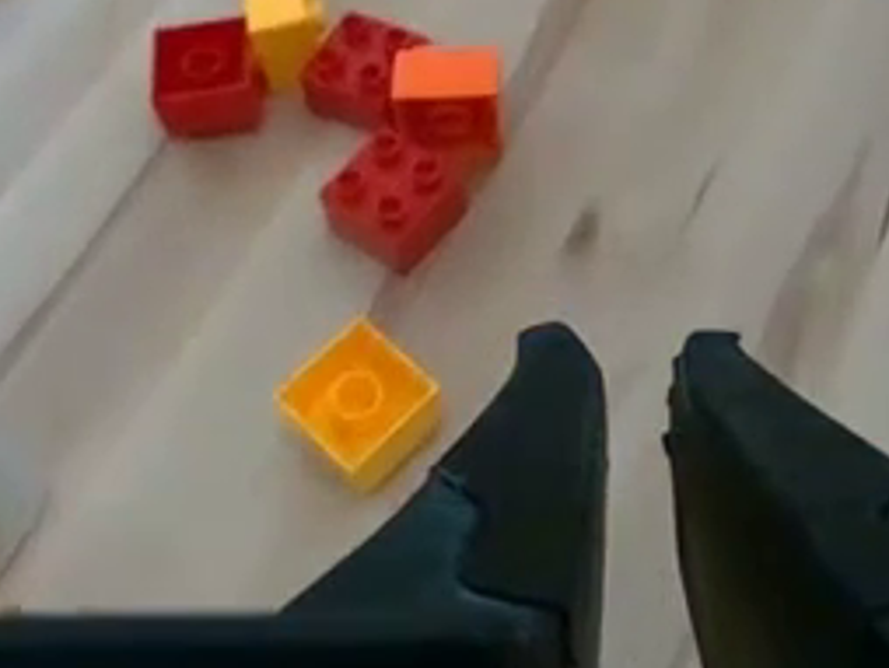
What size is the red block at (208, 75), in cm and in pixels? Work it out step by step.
True size: about 3.9 cm
Edge pixels: (208, 22), (208, 134)
Size in the image = 134 - 22 = 112 px
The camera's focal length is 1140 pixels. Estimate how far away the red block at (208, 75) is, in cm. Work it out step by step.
Depth = focal length * true size / size in the image = 1140 * 3.9 / 112 = 39.7 cm
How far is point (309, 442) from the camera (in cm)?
30.0
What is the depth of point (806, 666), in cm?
6.5
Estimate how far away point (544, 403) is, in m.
0.087
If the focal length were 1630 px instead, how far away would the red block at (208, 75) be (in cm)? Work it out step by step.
Depth = focal length * true size / size in the image = 1630 * 3.9 / 112 = 56.8 cm
